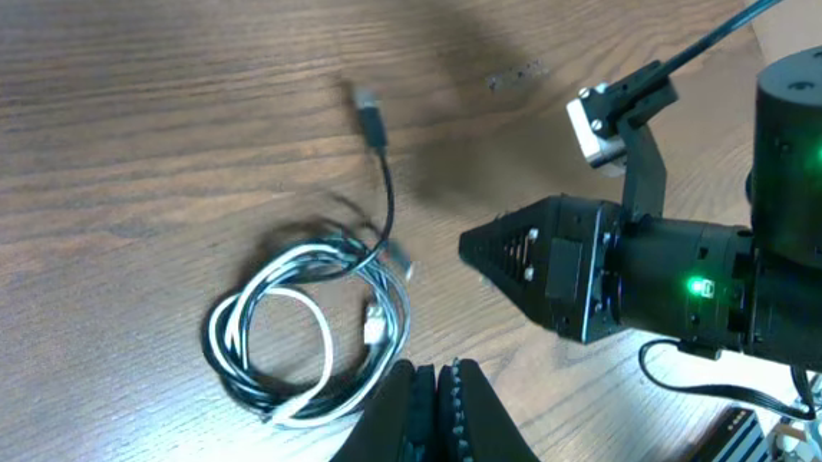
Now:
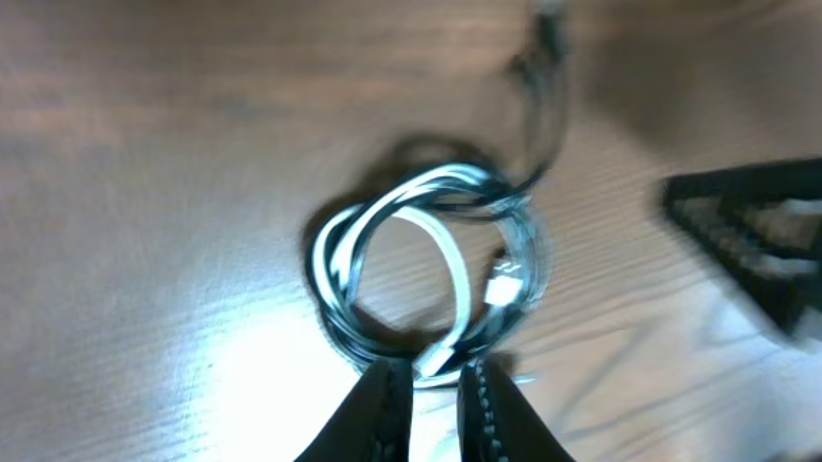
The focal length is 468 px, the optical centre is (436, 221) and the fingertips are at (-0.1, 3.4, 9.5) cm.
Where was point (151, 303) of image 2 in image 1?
[71, 395]
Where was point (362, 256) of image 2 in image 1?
[246, 330]
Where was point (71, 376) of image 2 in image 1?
out of view
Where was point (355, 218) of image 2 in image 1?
[237, 300]
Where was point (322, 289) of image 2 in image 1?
[221, 362]
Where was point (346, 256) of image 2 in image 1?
[234, 332]
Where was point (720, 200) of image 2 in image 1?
[488, 242]
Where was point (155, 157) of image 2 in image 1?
[70, 276]
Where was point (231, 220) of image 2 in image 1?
[137, 317]
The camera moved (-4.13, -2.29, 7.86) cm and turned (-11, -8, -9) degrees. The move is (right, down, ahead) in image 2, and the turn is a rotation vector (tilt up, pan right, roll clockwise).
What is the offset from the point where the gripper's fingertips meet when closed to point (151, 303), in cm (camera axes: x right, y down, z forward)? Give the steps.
In image 1: (71, 395)
Lens distortion: small
Without the rotation = (71, 395) rotated by (11, 8, 9) degrees = (164, 242)
Shift in y = 242 - 303 = -61 px
Pixels from centre = 242 - 221 = 21 px
Depth = (focal length * move down - pixels from centre * move ahead) / shift = (468 * (-2.29) - 21 * 7.86) / (-61) = (-1071.72 - 165.06) / (-61) = -1236.78 / (-61) = 20.3 cm
Right of the camera = (x - centre x) * depth / focal length = (151 - 436) * 20.3 / 468 = -12.4 cm
Down from the camera = (y - centre y) * depth / focal length = (303 - 221) * 20.3 / 468 = 3.6 cm
From the fingertips = (right, down, depth) - fingertips = (-12.4, 3.6, 20.3) - (-0.1, 3.4, 9.5) = (-12.3, 0.2, 10.8) cm
If I closed now, would that point be between the fingertips? no
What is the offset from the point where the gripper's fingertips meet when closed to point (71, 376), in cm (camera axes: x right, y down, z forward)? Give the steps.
In image 1: out of view, so can't triangulate
Depth ≈ 19.7 cm
Right of the camera ≈ -15.6 cm
Down from the camera ≈ 6.6 cm
From the fingertips = (right, down, depth) - fingertips = (-15.6, 6.6, 19.7) - (-0.1, 3.4, 9.5) = (-15.5, 3.2, 10.2) cm
If I closed now, would that point be between the fingertips? no
